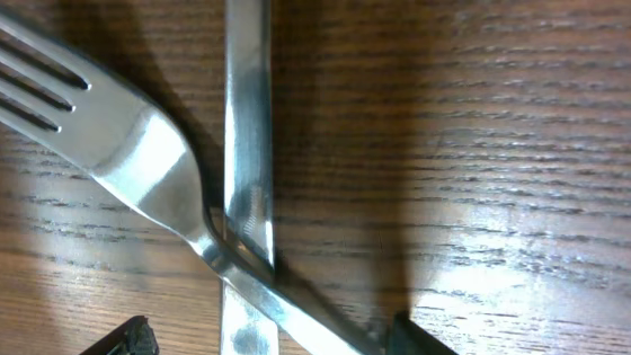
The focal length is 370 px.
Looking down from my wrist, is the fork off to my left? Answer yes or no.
yes
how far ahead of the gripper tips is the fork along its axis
approx. 1cm
